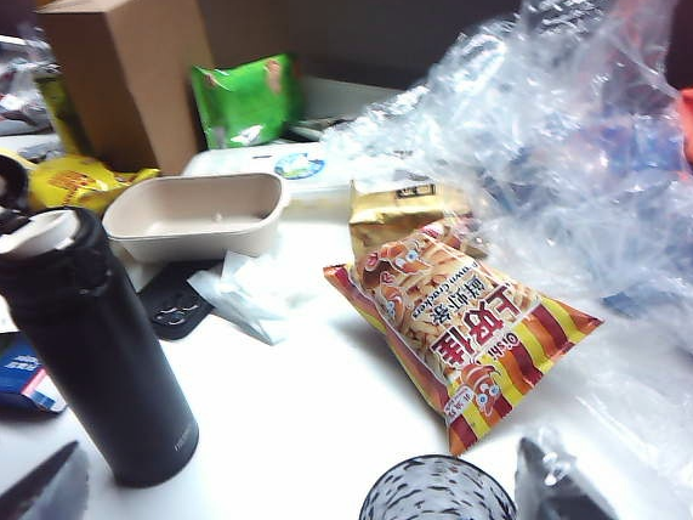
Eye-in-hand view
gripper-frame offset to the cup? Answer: right: 1.8 in, then down: 7.6 in, then forward: 4.7 in
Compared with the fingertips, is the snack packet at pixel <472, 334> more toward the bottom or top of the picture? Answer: top
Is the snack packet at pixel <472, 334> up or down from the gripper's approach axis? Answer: down
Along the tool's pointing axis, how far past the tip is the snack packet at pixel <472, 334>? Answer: 9.4 in
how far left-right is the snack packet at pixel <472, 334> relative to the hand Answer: right: 3.5 in
